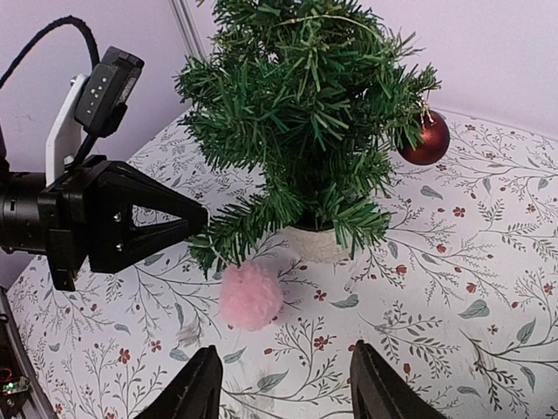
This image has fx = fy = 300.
<question>Bucketing x into two bins where bin 0 is the left half, which does the red bauble fall in, column 0 or column 1?
(A) column 1
(B) column 0</question>
<answer>A</answer>
<question>In pixel coordinates where y counts downward from the top row, which of the red bauble or the pink pompom has the smaller y value?
(A) the pink pompom
(B) the red bauble</question>
<answer>B</answer>
<question>Would turning the camera right swing it away from or toward the red bauble?
(A) toward
(B) away from</question>
<answer>A</answer>
